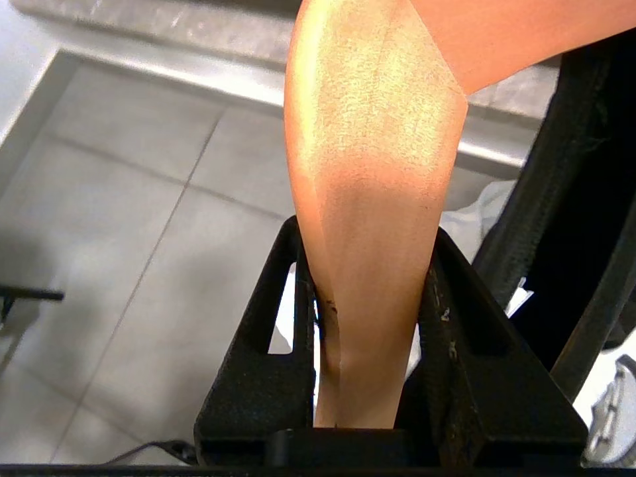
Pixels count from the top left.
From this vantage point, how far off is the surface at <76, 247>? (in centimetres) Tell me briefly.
Around 118.5 centimetres.
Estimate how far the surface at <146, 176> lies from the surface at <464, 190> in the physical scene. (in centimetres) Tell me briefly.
Approximately 82.9 centimetres.
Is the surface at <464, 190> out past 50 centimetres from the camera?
Yes.
